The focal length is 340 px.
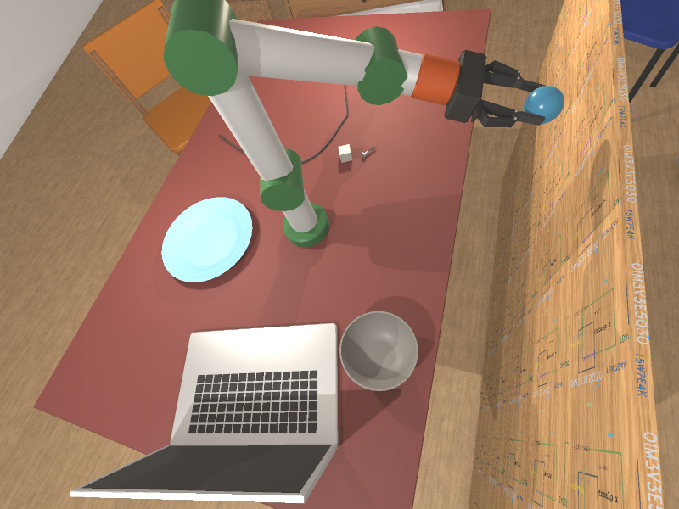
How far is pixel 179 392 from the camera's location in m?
0.726

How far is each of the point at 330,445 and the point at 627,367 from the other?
463mm

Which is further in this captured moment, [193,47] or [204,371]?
[204,371]

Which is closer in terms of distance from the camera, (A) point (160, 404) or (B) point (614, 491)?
(B) point (614, 491)

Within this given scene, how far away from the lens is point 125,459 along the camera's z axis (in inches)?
60.28

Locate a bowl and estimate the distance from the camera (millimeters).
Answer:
(378, 350), 690 millimeters

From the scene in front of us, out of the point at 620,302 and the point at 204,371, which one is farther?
the point at 204,371

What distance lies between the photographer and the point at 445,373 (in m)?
1.430

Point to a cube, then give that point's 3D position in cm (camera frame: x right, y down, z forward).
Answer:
(345,153), at (1.5, -26.9, 90.9)

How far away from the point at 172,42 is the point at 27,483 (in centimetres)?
214.0

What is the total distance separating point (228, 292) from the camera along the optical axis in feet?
2.704

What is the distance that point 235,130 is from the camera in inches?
21.21

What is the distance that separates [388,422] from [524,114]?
0.599 m

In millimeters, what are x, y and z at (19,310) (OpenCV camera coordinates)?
(-1908, 336, 2039)

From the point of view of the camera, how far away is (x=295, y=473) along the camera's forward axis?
0.495 metres

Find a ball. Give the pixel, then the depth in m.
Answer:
(545, 103), 0.578 m

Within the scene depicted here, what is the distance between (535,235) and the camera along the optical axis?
92.4 cm

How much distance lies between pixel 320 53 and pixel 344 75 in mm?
56

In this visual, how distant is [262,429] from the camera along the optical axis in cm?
65.8

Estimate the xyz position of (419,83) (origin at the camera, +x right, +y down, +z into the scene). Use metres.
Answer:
(0.136, -0.290, 0.581)
